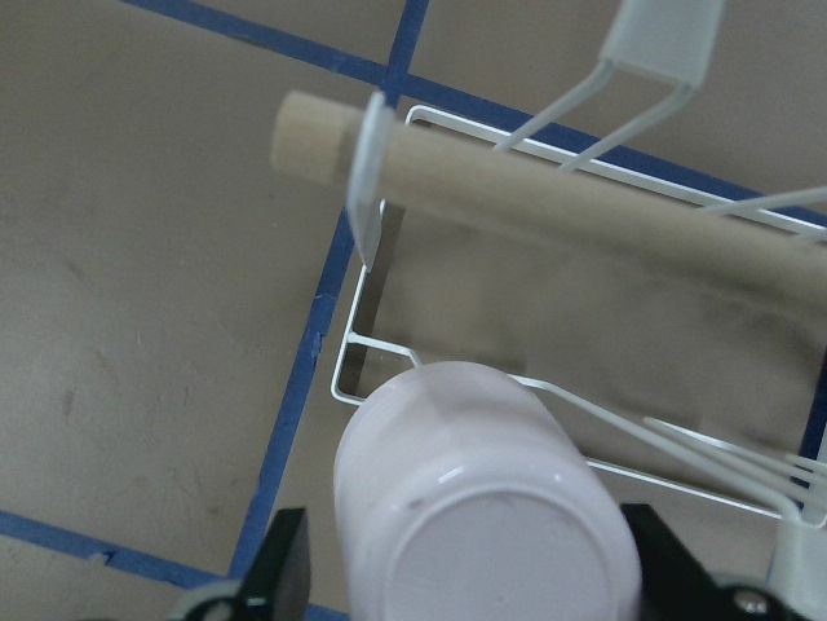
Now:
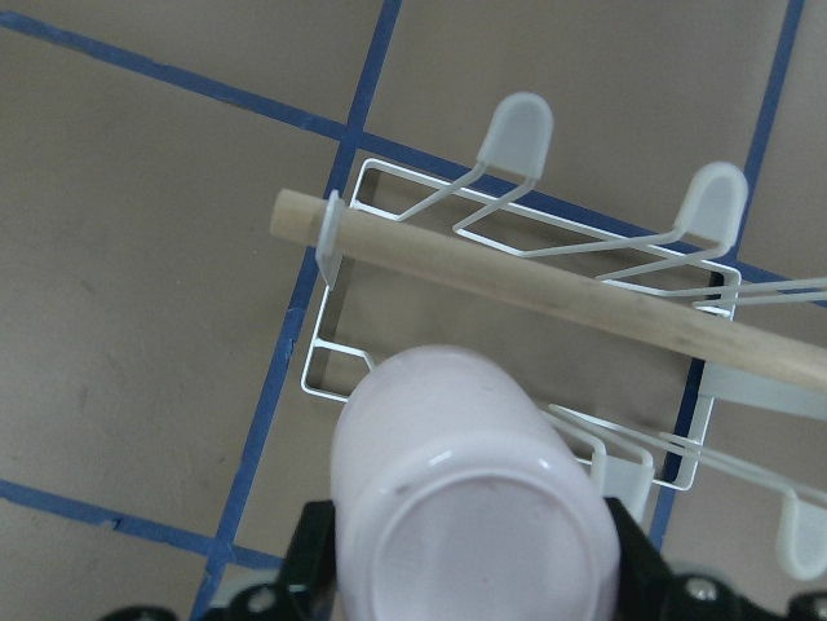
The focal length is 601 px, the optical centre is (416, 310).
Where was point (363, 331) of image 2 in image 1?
[408, 324]
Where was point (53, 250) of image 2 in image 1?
[32, 224]
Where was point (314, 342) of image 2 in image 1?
[347, 337]
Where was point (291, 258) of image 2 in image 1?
[319, 231]
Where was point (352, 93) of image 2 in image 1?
[394, 27]
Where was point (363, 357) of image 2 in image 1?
[408, 356]
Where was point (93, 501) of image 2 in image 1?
[81, 529]
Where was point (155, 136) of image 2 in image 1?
[153, 83]
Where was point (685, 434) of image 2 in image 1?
[814, 455]
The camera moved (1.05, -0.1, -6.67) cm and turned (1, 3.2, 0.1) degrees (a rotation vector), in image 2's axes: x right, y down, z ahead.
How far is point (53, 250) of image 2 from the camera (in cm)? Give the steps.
In image 1: (32, 224)
Lens distortion: small
Corrected for the turn = (32, 224) rotated by (-1, -3.2, -0.1) degrees = (-16, 232)
Disparity in x = -16 − 53 = -69 px
Pixels from centre = -16 − 416 = -432 px
Depth = (focal length × move right − pixels from centre × move ahead) ÷ disparity = (601 × 1.05 − (-432) × (-6.67)) ÷ (-69) = (631.05 − 2881.44) ÷ (-69) = -2250.39 ÷ (-69) = 32.6 cm
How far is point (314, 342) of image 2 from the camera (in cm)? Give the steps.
In image 1: (347, 337)
Lens distortion: small
Corrected for the turn = (347, 337) rotated by (-1, -3.2, -0.1) degrees = (313, 348)
Disparity in y = 348 − 342 = 6 px, too small to triangulate
Depth by eye ≈ 32.8 cm
